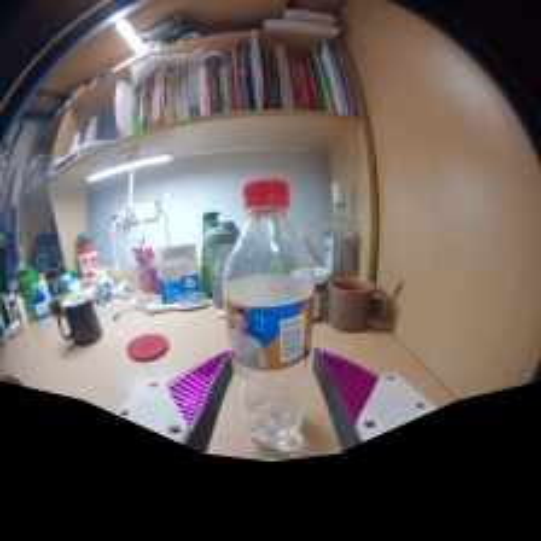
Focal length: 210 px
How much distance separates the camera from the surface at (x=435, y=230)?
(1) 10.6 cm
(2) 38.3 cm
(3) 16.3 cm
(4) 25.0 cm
(4)
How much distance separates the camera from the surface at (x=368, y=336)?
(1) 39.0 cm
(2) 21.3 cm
(1)
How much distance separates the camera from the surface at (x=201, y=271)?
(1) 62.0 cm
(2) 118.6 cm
(1)
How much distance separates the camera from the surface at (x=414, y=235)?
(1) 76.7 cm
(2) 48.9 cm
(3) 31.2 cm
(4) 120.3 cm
(3)
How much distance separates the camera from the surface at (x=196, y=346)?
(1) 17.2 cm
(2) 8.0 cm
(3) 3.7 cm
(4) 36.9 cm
(4)
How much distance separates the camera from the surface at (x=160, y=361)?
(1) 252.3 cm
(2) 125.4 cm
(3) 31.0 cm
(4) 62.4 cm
(3)
